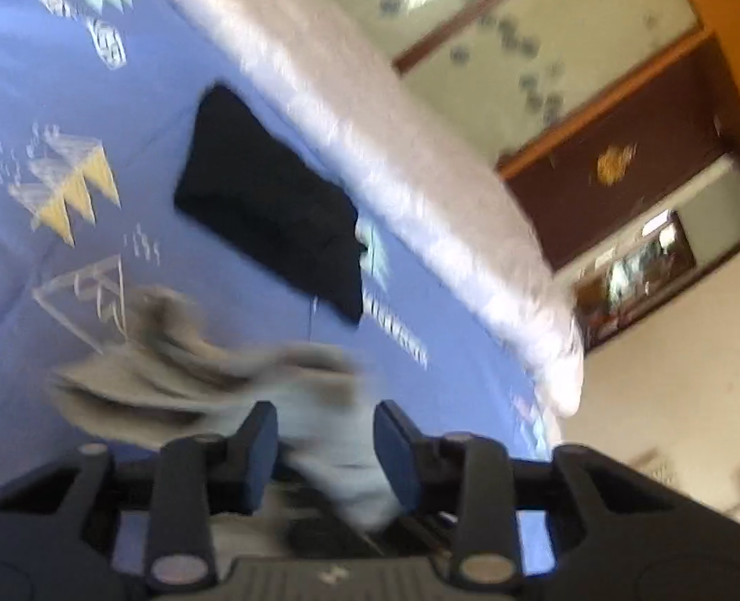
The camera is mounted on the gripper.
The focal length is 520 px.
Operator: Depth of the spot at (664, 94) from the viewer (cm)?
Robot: 216
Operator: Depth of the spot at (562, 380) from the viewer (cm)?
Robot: 119
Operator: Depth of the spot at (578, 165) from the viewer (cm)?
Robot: 243
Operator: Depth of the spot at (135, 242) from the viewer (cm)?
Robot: 40
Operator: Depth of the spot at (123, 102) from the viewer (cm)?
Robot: 48
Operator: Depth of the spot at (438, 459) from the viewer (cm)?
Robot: 11
